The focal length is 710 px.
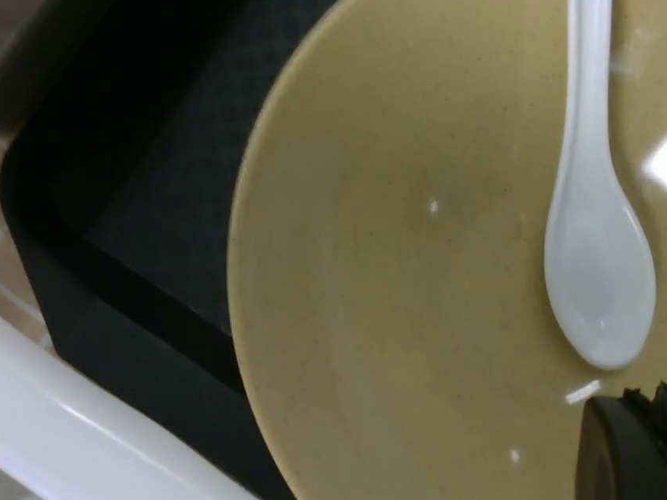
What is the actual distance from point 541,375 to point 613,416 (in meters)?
0.17

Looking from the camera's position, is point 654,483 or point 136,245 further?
point 136,245

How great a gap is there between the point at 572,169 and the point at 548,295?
49mm

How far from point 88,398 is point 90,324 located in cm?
12.8

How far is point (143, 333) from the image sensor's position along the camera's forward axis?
0.27 metres

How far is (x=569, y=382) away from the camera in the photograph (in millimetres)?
269

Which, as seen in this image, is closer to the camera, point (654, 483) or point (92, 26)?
point (654, 483)

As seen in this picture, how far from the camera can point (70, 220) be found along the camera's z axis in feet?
0.98

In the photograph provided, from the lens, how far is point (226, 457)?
10.47 inches

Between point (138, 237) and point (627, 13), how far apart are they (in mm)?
208

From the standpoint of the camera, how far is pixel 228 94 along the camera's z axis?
31.2cm

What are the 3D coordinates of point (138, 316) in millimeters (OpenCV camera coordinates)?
(-74, 26, 276)

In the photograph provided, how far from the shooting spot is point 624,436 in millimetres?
97

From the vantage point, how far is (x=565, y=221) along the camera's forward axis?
0.889ft

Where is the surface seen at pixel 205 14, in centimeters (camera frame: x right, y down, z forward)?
(-5.5, -10.2, 31.6)

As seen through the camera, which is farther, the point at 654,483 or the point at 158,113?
the point at 158,113

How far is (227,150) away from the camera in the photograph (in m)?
0.31
